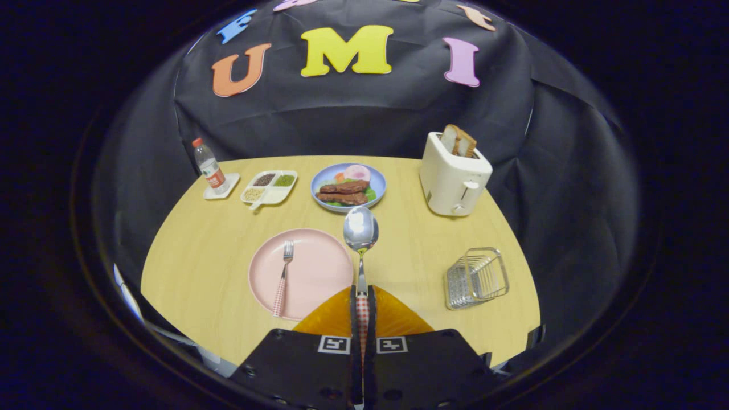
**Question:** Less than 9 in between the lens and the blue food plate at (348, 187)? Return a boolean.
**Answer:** false

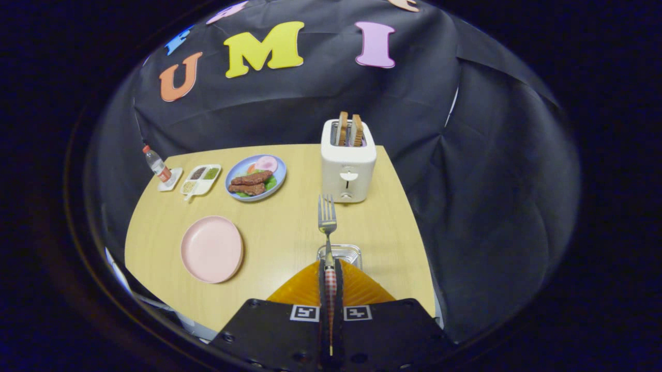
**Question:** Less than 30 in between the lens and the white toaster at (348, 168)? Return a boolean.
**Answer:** true

